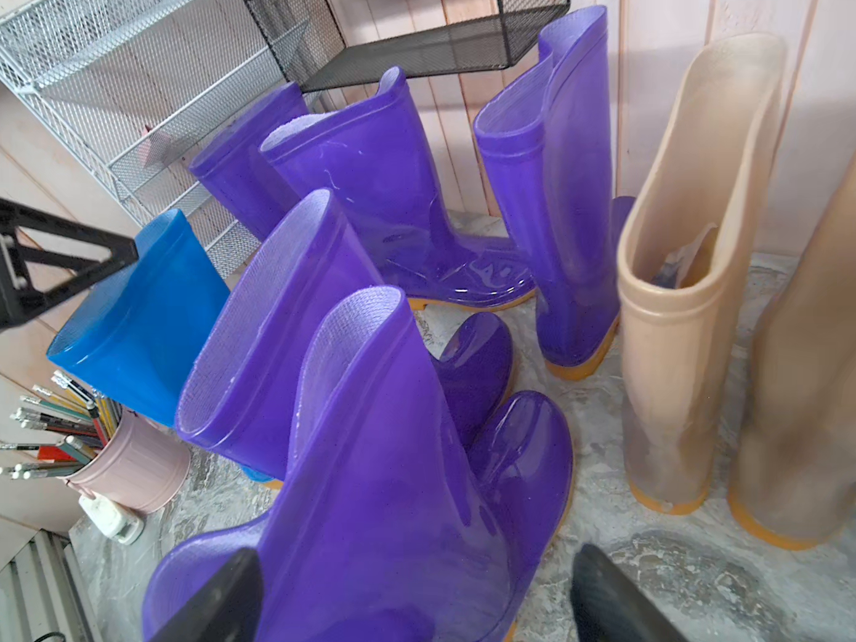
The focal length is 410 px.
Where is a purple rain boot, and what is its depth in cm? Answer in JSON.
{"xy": [543, 126], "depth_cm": 24.4}
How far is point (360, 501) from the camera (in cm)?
17.1
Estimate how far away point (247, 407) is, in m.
0.204
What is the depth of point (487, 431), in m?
0.394
